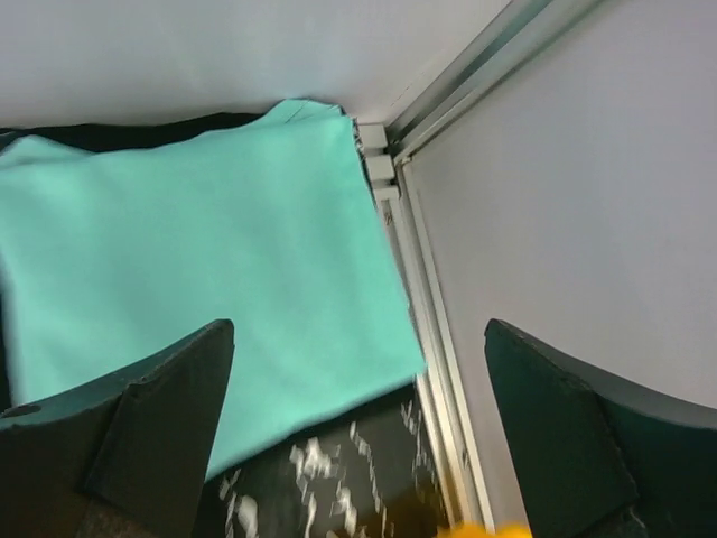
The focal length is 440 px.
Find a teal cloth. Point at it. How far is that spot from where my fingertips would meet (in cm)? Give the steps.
Where the fingertips would meet: pixel (357, 331), depth ≈ 14.9 cm
Teal cloth: pixel (248, 224), depth ≈ 29.7 cm
Forward = object depth - fingertip depth = 29.7 - 14.9 = 14.8 cm
Right of the fingertips ≈ -7.6 cm
Down from the fingertips ≈ -5.3 cm
Distance = sqrt(forward^2 + right^2 + down^2) = sqrt(14.8^2 + (-7.6)^2 + (-5.3)^2) = 17.5 cm
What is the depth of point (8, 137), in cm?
27.0
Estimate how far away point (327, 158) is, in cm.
32.8
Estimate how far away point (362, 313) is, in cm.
31.9
